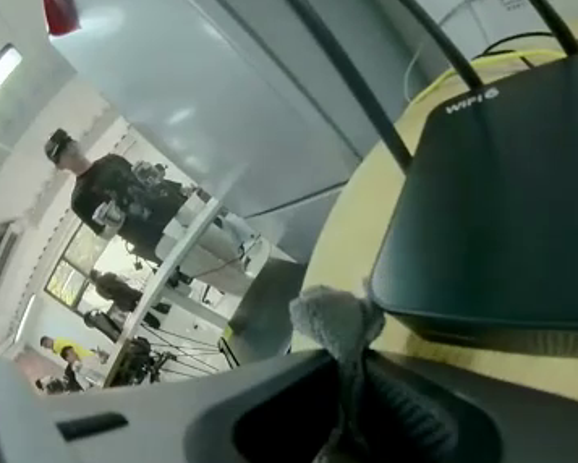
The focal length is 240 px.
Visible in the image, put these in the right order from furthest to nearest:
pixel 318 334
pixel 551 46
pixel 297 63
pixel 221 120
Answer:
1. pixel 221 120
2. pixel 297 63
3. pixel 551 46
4. pixel 318 334

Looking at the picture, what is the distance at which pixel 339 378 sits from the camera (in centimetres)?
9.4

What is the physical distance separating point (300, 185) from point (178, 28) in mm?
320

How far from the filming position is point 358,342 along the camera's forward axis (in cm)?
9.7

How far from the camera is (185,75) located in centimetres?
36.7

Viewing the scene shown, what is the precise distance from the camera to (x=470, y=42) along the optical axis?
295 millimetres

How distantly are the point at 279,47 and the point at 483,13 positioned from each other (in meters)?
0.348

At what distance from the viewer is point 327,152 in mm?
351

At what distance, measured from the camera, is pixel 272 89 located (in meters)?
0.308

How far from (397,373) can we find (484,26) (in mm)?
522

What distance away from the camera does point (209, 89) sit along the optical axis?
0.368 m

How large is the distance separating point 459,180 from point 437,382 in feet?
0.303

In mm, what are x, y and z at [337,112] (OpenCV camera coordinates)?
(70, -188, 356)

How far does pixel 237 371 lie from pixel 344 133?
358 mm

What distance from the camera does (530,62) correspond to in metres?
0.145

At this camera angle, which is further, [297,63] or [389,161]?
[297,63]

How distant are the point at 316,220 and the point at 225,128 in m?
0.255

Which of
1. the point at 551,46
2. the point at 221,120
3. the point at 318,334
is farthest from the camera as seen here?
the point at 221,120

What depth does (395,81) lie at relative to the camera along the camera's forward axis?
1.586 feet

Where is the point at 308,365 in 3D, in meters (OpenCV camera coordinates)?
(0.005, 0.049, 0.086)

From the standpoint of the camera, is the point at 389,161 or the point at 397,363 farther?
the point at 389,161

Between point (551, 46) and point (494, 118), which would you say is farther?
point (551, 46)

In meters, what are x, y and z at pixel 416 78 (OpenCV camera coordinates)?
(0.335, -0.434, 0.548)
